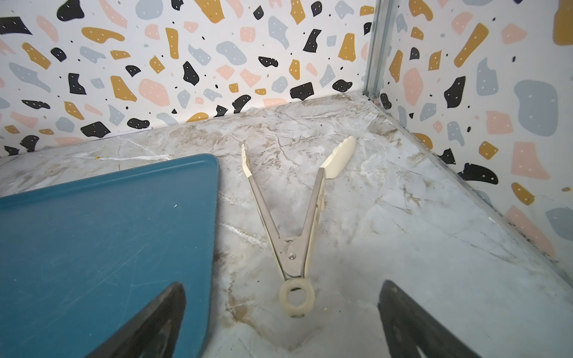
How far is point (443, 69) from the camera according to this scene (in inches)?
12.53

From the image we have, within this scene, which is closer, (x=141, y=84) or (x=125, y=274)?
(x=125, y=274)

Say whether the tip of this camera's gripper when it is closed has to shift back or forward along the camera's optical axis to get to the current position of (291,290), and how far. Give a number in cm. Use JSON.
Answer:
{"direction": "forward", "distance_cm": 4.9}

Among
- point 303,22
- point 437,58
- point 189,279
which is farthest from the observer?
point 303,22

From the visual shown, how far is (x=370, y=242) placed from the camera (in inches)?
8.27

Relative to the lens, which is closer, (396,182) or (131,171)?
(396,182)

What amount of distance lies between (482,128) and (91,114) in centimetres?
73.2

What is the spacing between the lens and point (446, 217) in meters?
0.22

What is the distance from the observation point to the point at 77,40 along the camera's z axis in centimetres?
37.5

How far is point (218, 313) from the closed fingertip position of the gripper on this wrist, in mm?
121

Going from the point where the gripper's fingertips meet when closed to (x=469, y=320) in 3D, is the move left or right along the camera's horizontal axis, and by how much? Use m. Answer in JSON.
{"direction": "right", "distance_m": 0.148}

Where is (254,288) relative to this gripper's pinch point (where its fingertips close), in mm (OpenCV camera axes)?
(-25, 49, 97)

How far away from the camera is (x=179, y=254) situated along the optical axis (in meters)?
0.22

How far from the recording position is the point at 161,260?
0.22m

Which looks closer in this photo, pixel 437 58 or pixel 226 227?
pixel 226 227

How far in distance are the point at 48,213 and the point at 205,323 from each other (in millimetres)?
306

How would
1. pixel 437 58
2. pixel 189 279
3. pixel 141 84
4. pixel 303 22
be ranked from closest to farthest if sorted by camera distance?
pixel 189 279
pixel 437 58
pixel 303 22
pixel 141 84

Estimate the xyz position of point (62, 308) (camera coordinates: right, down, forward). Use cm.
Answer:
(-21.1, 11.8, 19.2)

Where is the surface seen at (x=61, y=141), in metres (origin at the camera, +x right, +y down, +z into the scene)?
(-0.528, -0.080, 0.481)

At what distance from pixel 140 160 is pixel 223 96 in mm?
219

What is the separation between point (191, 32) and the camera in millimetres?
391

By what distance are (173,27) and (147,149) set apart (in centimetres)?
22.3

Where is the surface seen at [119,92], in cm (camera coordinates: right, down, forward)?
(-35.4, -17.3, 43.8)

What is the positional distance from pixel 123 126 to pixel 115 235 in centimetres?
34.7

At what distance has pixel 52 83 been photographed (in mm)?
409

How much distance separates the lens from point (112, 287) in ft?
0.66

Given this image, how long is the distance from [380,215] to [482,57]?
9.48 inches
